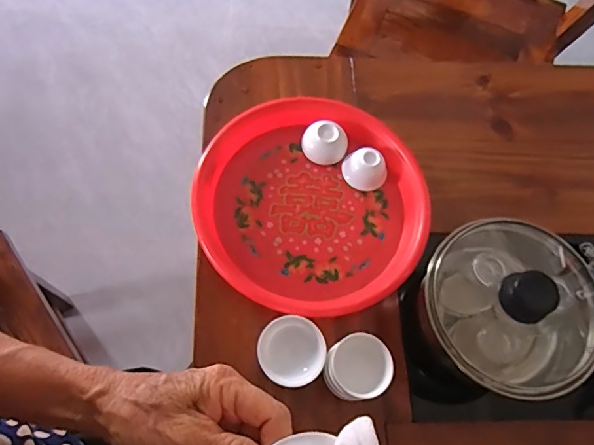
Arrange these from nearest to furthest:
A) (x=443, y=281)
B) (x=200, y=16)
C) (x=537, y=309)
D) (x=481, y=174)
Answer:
1. (x=537, y=309)
2. (x=443, y=281)
3. (x=481, y=174)
4. (x=200, y=16)

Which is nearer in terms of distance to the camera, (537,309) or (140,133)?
(537,309)

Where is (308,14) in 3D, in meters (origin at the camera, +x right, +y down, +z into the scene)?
(0.039, -0.708, 1.661)

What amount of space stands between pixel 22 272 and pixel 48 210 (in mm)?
491

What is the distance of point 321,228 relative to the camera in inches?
21.67

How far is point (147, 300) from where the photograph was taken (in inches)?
46.61

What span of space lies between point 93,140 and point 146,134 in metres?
0.152

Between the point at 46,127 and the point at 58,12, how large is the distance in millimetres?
411

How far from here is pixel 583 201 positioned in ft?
1.957

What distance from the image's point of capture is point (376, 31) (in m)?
1.117

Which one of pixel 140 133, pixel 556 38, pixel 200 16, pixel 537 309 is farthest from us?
pixel 200 16

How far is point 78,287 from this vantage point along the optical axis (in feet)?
3.914

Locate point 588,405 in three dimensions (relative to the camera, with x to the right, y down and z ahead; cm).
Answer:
(34.8, 21.9, 59.9)

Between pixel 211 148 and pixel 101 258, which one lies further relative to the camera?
pixel 101 258

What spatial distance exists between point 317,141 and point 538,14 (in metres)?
0.926

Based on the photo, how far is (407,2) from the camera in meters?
1.169

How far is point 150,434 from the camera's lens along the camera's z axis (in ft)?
0.886

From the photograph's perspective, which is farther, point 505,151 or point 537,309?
point 505,151

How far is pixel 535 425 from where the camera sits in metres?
0.501

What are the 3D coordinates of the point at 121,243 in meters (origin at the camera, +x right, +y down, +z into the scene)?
(-0.446, 0.054, 1.224)

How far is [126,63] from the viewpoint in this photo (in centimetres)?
154.7

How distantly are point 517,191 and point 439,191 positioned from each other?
97 mm

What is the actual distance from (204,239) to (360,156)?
0.201m
